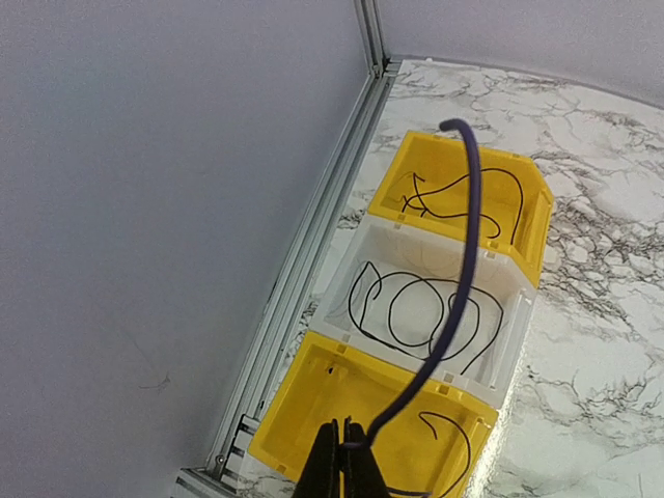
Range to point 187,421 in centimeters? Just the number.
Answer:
33.0
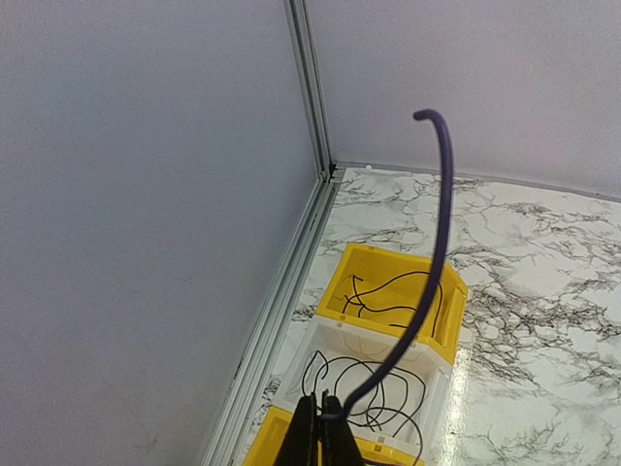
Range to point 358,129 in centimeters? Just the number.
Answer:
65.1
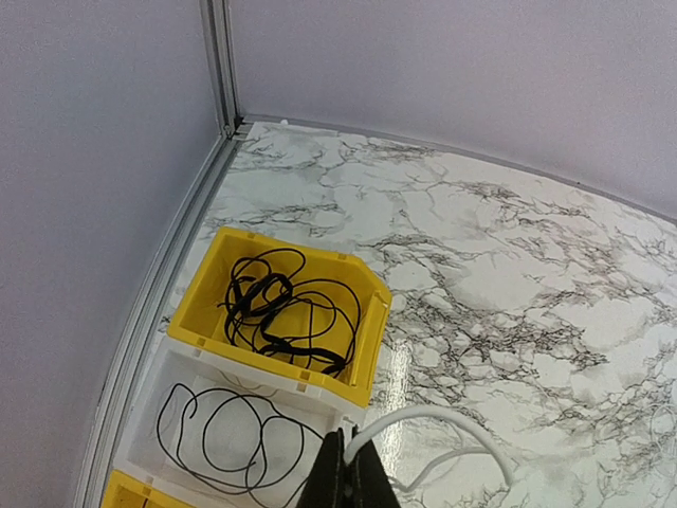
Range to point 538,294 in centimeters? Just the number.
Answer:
41.1
